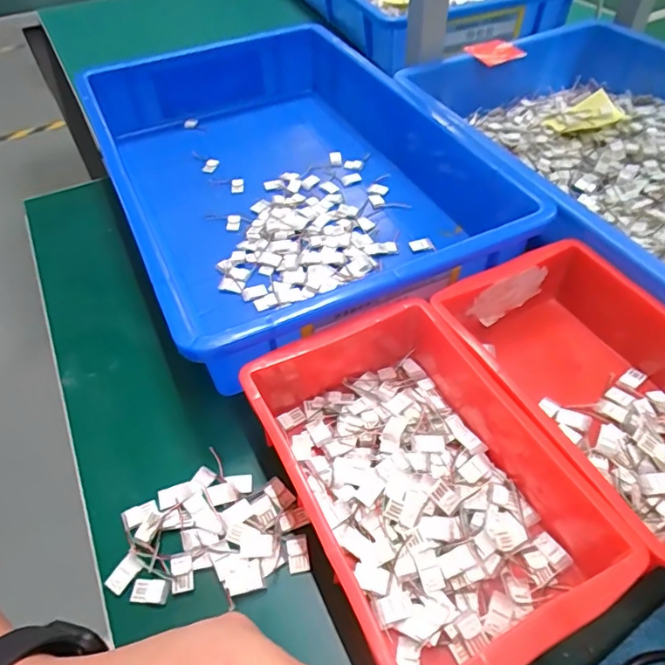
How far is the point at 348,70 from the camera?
0.558 m

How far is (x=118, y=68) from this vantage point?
48.3 cm

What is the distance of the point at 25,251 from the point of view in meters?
1.350

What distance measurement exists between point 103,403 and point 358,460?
0.187 meters

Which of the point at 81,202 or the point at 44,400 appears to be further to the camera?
the point at 44,400

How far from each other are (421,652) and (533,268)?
0.246 meters

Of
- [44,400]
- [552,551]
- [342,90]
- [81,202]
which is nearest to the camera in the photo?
[552,551]

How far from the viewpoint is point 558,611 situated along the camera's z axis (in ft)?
0.717

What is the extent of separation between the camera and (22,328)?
131.9cm

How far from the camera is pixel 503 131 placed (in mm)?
512

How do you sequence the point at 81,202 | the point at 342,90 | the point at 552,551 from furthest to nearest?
the point at 342,90, the point at 81,202, the point at 552,551

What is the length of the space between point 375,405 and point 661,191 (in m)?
0.328

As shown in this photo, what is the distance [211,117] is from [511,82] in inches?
13.03

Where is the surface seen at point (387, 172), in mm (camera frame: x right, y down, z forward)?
(54, -160, 509)

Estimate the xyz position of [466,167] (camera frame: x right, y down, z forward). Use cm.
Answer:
(13.0, -15.9, 49.4)

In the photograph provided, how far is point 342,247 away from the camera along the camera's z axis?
17.22 inches

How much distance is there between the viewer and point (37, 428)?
4.503 feet

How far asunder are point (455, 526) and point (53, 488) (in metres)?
1.433

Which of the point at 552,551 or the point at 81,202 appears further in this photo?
the point at 81,202

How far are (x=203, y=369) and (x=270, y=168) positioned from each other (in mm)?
231

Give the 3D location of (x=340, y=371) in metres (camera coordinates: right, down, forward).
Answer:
(0.006, 0.027, 0.350)

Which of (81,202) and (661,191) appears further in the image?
(81,202)

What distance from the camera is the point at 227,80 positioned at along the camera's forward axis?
0.558m
